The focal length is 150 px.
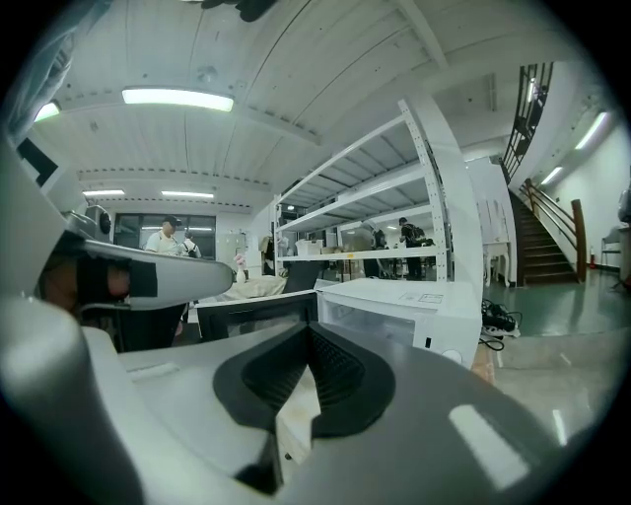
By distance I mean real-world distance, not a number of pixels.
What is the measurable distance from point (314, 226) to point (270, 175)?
1.992m

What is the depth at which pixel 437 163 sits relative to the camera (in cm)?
86.3

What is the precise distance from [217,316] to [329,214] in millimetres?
1306

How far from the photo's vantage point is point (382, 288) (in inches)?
16.99

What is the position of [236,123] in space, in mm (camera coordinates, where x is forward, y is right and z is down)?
(1547, -1073, -1744)

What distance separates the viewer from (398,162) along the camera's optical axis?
117.7 centimetres

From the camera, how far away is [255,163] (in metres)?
2.562

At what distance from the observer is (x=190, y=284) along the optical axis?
74 millimetres

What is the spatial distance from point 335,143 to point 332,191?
761 millimetres

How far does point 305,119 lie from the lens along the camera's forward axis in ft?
5.437

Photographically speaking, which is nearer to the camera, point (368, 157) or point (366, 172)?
point (368, 157)

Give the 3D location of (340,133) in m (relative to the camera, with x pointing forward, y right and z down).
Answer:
(1.717, 0.363, -1.592)

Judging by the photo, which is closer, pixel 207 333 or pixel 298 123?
pixel 207 333

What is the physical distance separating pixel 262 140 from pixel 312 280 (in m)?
2.316

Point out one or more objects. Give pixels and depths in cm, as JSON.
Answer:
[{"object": "boxy white microwave", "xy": [414, 315], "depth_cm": 24.8}]

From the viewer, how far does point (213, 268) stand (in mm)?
89

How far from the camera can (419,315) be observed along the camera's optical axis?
0.240 m

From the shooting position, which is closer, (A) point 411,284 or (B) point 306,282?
(A) point 411,284
